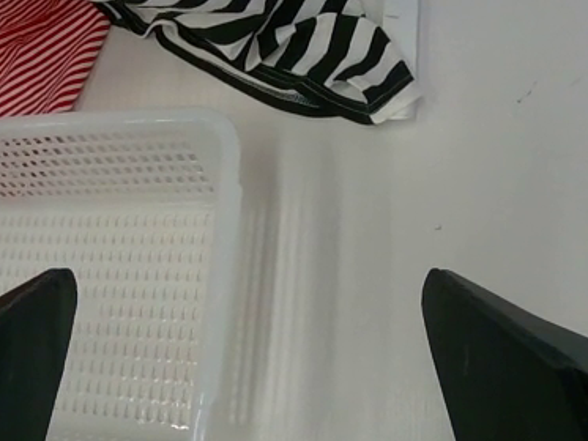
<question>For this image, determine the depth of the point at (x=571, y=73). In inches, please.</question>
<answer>The point at (x=571, y=73) sits about 19.3 inches away.</answer>
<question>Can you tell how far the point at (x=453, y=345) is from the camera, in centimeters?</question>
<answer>Its depth is about 13.1 centimeters.</answer>
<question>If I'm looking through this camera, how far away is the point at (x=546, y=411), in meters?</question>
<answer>Close to 0.092 meters.</answer>
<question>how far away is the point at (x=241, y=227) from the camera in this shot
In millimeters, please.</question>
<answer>513 millimeters from the camera.</answer>
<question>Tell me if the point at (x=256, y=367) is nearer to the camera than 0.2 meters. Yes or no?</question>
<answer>No</answer>
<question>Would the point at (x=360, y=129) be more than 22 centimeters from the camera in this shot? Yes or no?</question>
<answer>Yes</answer>
